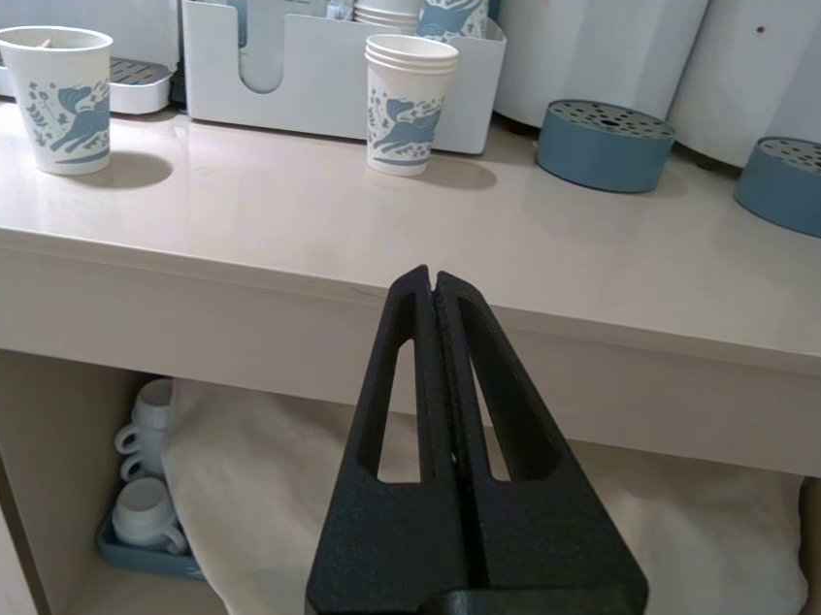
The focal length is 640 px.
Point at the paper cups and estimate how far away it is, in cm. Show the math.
Location: (410, 108)
Edges: (403, 175), (413, 35)
Apparent size = √((413 - 403)² + (175 - 35)²) = 140 px
Actual size ≈ 11.3 cm
Depth = focal length · actual size / apparent size = 640 · 11.3 / 140 = 51.7 cm
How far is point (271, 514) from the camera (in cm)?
68.0
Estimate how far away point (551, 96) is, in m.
0.637
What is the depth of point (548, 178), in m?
0.580
